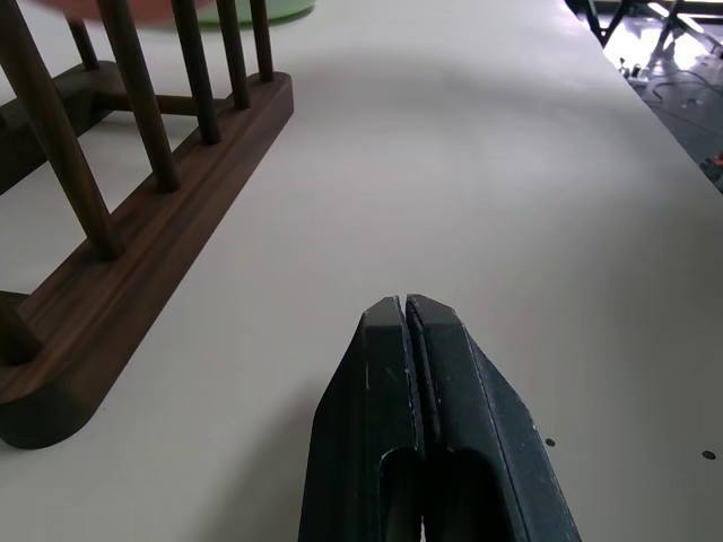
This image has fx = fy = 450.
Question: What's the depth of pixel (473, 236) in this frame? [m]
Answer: 0.179 meters

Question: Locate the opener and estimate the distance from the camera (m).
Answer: I'd need a view that shows the opener, and this one doesn't.

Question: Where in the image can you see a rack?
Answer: (137, 237)

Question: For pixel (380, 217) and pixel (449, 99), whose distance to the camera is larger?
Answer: pixel (449, 99)

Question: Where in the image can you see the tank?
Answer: This photo doesn't show any tank.

